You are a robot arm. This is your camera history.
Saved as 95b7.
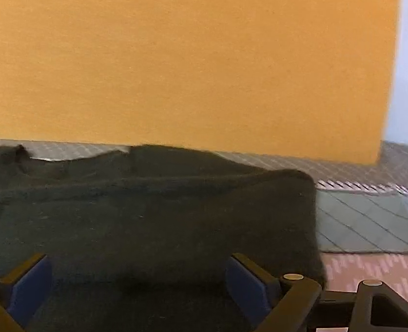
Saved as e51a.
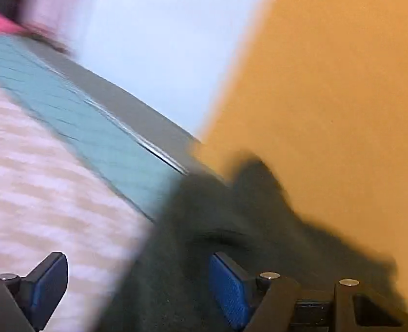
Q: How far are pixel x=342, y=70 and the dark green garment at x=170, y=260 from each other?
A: about 9.5 inches
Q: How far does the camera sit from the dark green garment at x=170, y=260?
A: about 9.9 inches
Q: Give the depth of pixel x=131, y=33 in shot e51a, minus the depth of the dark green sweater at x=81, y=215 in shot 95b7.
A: 8.5 inches
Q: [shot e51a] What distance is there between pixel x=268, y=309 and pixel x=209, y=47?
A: about 15.0 inches
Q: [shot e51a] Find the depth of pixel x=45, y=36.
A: about 20.9 inches
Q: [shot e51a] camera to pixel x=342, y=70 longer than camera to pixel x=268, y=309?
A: yes
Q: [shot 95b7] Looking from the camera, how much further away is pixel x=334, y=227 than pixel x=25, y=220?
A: about 1.7 inches
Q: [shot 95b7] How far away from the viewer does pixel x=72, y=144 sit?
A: about 15.2 inches
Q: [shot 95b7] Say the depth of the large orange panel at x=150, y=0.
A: about 12.6 inches
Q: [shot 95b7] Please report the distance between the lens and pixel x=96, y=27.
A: about 13.2 inches
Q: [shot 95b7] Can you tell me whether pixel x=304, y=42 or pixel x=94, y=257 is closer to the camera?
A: pixel x=94, y=257
